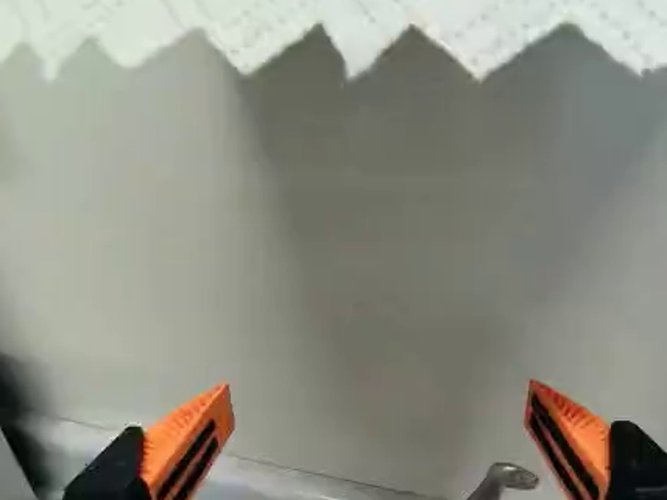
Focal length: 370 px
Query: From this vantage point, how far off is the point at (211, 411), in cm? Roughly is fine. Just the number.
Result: 16
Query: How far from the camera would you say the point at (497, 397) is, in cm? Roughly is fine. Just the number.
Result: 28
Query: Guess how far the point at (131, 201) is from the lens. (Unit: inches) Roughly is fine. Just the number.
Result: 14
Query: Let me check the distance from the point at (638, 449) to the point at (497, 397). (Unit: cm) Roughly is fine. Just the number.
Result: 21
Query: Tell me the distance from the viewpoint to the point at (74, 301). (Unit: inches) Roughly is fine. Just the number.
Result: 16
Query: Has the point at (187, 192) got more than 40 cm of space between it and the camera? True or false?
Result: False
